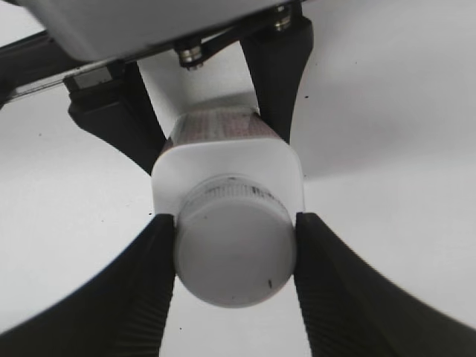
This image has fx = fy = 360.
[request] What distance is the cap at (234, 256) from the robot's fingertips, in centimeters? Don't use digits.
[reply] one centimetre
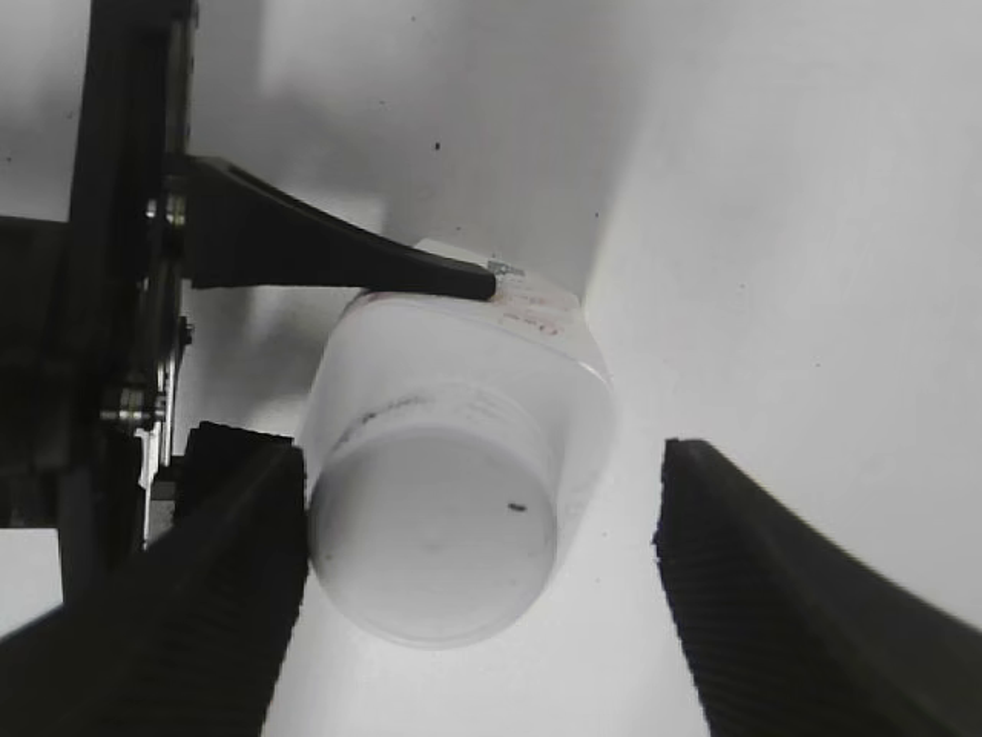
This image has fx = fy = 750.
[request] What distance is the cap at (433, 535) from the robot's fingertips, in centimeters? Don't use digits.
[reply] one centimetre
